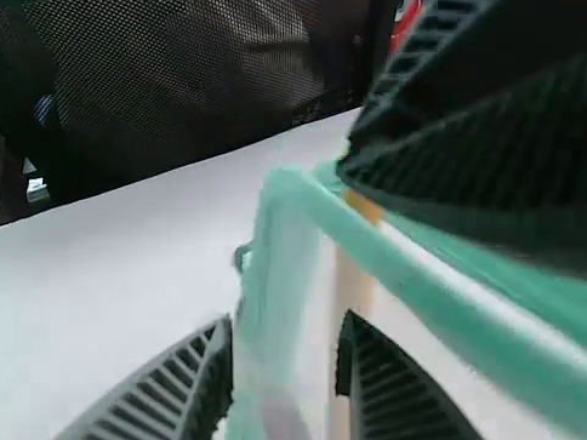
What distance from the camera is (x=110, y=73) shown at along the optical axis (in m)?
0.550

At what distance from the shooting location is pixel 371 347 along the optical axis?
118mm

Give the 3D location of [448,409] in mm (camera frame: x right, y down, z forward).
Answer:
(27, 33, 98)

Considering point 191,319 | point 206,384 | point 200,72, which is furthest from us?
point 200,72

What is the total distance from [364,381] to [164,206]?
31.1cm

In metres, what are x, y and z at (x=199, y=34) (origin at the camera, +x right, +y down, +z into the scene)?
(-0.094, -0.186, 0.550)

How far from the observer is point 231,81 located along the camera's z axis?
0.603 metres

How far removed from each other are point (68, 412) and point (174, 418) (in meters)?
0.250

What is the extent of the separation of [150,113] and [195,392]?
534 millimetres

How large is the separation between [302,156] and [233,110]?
234 millimetres

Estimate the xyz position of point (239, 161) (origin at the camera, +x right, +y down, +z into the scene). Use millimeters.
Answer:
(-42, -45, 422)

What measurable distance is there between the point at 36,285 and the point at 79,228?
0.050 metres

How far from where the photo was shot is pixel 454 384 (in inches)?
11.92

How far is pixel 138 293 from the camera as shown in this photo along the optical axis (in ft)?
1.155

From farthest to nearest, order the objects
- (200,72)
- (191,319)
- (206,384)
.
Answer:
(200,72)
(191,319)
(206,384)

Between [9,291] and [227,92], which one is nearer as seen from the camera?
[9,291]

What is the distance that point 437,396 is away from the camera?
0.102 m

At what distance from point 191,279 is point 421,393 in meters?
0.267

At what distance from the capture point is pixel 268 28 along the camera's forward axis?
0.579 metres

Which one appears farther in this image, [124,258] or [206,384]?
[124,258]

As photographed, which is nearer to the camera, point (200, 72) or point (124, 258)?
point (124, 258)

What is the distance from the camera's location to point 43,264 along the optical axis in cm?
37.7

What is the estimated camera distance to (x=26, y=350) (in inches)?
13.28
